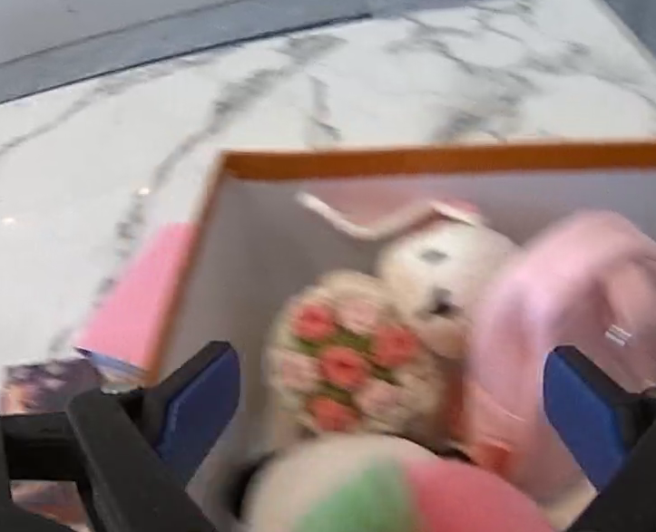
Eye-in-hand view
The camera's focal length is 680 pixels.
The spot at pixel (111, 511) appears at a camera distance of 0.069 m.
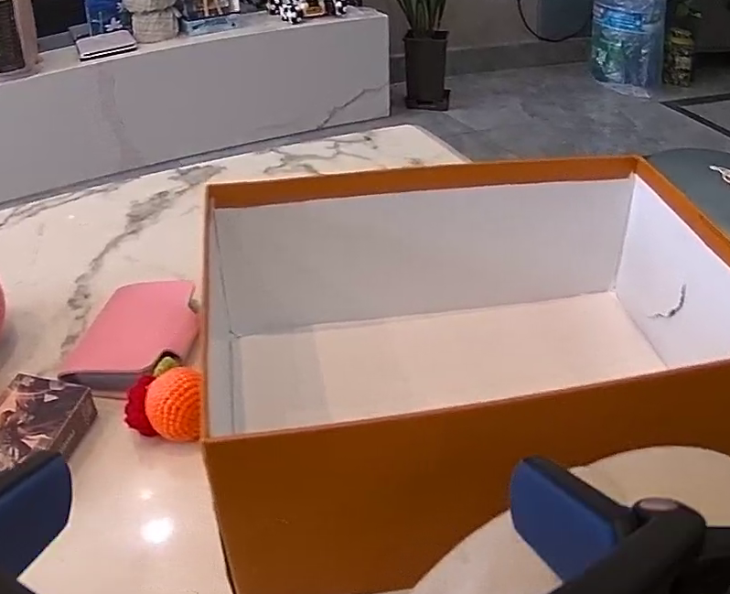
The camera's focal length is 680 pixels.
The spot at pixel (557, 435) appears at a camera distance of 0.264 m.
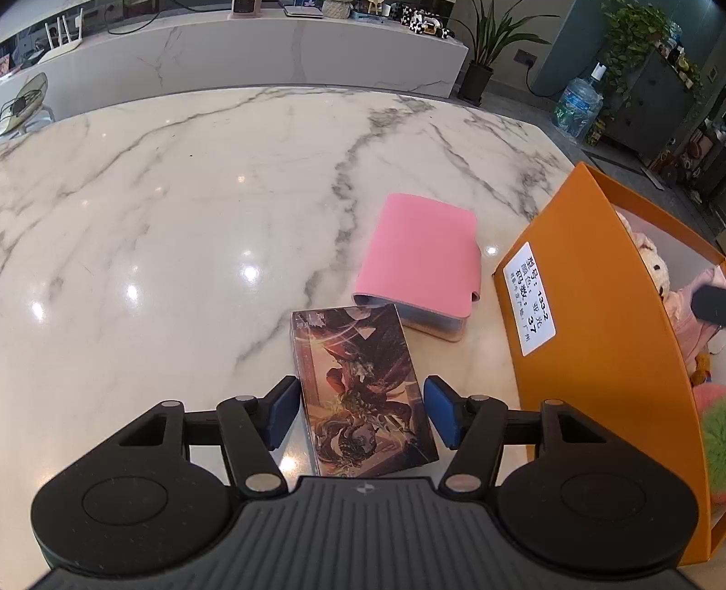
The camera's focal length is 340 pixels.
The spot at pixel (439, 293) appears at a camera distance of 0.200 m.
